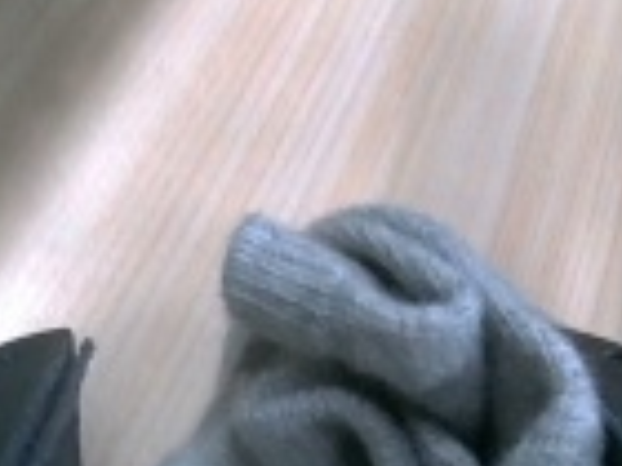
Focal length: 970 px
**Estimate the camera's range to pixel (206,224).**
It's about 14.6cm away.

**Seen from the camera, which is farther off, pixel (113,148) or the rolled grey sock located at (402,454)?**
The more distant is pixel (113,148).

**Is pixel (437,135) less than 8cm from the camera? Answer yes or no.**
No

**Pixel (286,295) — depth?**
It's 8.6cm away.

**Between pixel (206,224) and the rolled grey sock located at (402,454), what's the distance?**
6.8cm or so.

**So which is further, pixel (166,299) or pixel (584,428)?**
Pixel (166,299) lies farther out.

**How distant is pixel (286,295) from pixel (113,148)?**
Roughly 7.0cm in a straight line.

